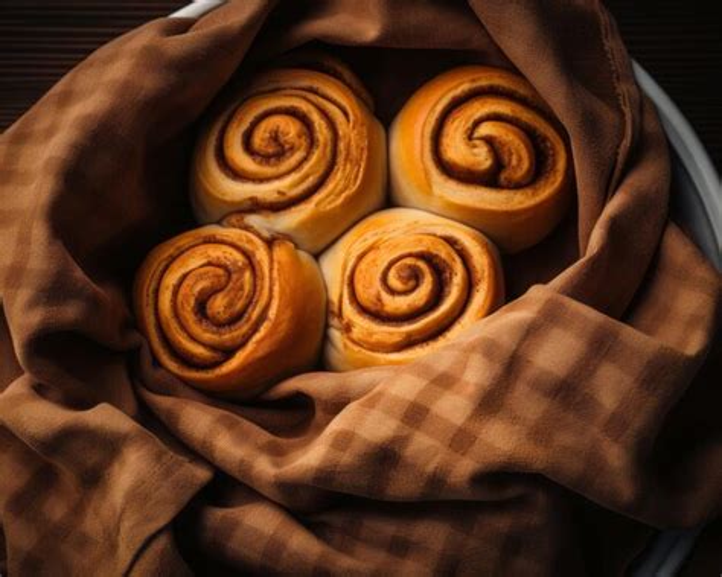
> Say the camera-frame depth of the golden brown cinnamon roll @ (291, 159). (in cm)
Depth: 57.0 cm.
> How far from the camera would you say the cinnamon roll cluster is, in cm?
It's about 56.7 cm away.
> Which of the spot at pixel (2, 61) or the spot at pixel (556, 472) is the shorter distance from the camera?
I'd say the spot at pixel (556, 472).
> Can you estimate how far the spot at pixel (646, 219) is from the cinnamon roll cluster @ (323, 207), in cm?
12.9 cm
